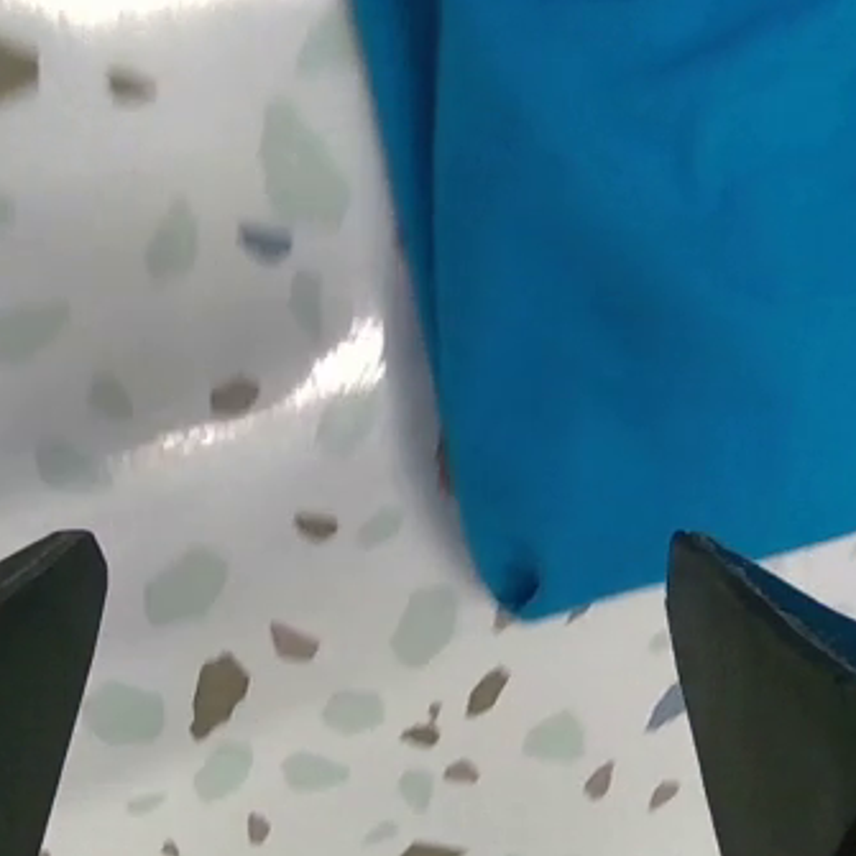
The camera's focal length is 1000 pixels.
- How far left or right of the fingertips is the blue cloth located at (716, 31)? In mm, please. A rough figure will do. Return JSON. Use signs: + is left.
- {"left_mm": -65}
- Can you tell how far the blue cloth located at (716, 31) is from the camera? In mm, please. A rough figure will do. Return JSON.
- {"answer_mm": 200}
